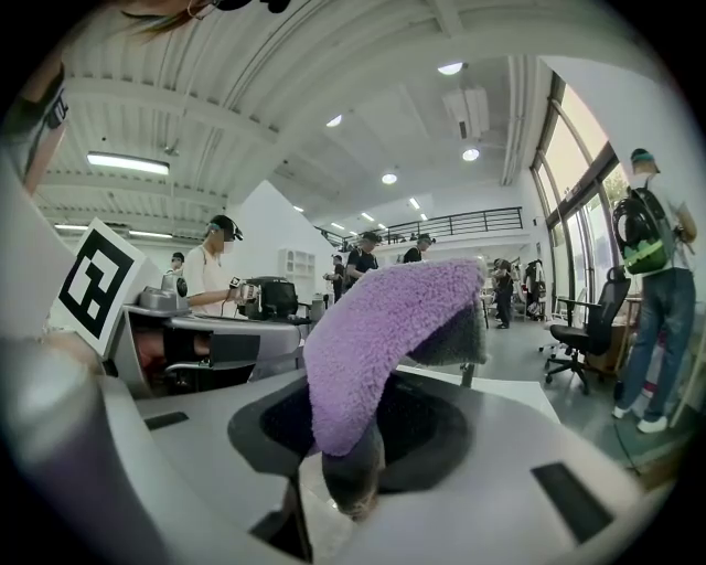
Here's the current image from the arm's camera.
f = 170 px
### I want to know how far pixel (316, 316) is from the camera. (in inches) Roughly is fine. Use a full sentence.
Along the camera's viewing axis, pixel (316, 316) is 170 in out.

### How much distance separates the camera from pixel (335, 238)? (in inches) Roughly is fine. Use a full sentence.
From the lens, pixel (335, 238) is about 285 in away.

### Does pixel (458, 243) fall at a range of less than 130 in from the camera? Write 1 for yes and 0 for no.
0

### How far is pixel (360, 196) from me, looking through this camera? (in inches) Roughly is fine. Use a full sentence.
In this image, the depth of pixel (360, 196) is roughly 255 in.

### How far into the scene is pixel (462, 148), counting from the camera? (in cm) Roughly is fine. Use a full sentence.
Pixel (462, 148) sits 358 cm from the camera.

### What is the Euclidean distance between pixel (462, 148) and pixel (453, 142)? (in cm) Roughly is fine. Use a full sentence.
The distance from pixel (462, 148) to pixel (453, 142) is 34 cm.

